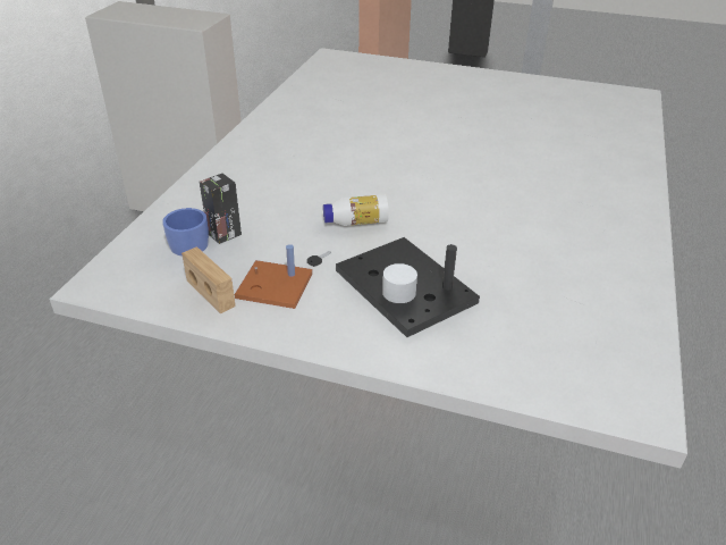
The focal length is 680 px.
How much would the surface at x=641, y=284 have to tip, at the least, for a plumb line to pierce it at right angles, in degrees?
approx. 0°
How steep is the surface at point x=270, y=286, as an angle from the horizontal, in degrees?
approx. 0°
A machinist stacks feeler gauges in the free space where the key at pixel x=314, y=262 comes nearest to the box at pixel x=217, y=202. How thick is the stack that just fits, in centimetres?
approx. 12.6 centimetres
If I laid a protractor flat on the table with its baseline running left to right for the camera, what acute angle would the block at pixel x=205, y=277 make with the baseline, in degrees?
approx. 50°
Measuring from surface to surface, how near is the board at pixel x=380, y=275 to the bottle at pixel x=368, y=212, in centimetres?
approx. 5.2 centimetres
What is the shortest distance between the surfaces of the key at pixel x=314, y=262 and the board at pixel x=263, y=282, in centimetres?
approx. 1.7 centimetres
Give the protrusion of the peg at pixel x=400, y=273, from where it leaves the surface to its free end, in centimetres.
approx. 3.3 centimetres
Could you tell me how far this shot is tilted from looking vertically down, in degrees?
approx. 52°
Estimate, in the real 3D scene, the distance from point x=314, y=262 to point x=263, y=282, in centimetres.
approx. 8.8 centimetres
